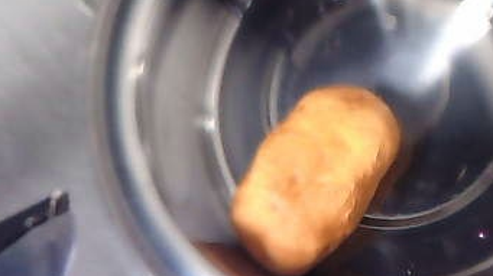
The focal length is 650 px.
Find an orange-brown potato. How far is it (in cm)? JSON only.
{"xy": [315, 178], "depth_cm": 27.8}
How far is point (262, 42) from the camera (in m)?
0.355
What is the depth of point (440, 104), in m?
0.347
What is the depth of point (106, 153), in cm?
27.4
